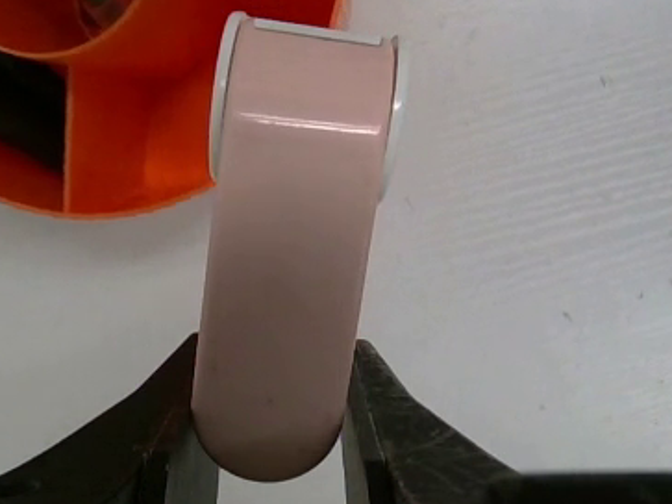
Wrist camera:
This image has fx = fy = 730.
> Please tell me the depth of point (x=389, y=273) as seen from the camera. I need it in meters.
About 0.301 m
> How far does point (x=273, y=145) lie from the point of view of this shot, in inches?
About 3.6 in
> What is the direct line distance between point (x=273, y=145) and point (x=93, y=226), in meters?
About 0.234 m
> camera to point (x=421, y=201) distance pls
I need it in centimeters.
About 29.5 cm
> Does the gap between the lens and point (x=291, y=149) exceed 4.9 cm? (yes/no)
Yes
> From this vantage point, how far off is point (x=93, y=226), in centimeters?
About 30.6 cm
